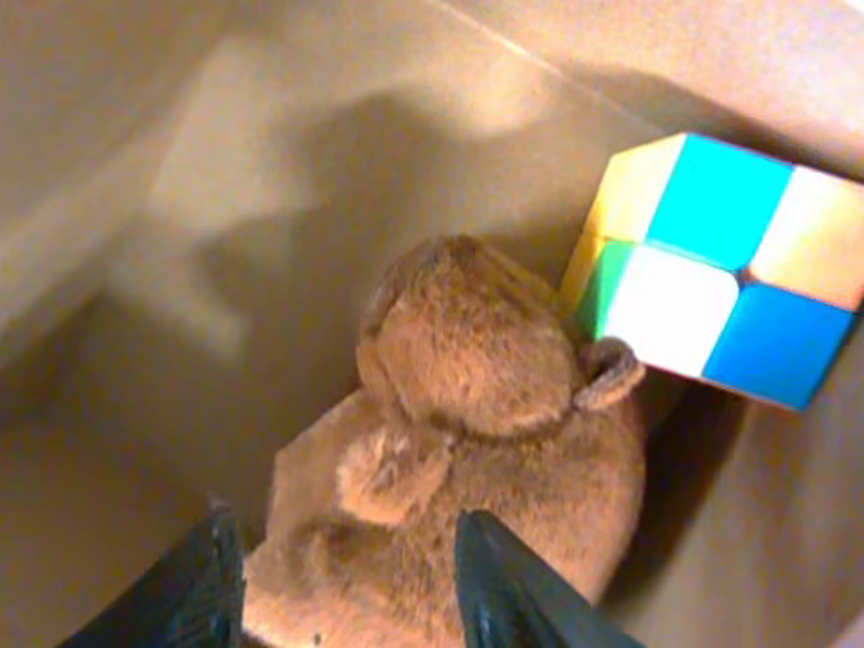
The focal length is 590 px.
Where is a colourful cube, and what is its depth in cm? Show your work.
Pixel: (729, 254)
Edge pixels: (695, 376), (763, 156)
Size in pixels = √((763 - 695)² + (376 - 156)²) = 230 px
True size ≈ 5.0 cm
Distance from the camera = focal length × true size / size in pixels = 590 × 5.0 / 230 = 12.8 cm
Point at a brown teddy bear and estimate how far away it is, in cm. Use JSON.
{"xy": [490, 422], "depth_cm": 12.5}
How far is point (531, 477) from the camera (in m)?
0.12
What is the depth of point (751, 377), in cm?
13.1
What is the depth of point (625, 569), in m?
0.16
